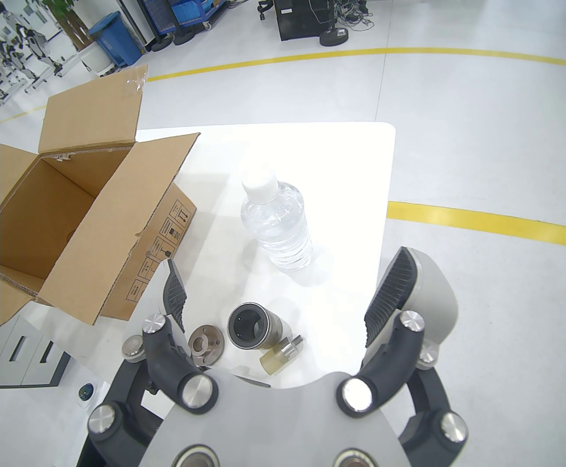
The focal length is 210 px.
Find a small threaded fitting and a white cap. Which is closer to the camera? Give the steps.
Small threaded fitting: at (283, 351), depth ≈ 25.7 cm
White cap: at (260, 185), depth ≈ 17.3 cm
Depths: 17.3 < 25.7
Answer: white cap
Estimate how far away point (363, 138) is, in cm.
40.0
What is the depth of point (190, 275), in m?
0.362
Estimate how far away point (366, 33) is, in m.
1.827
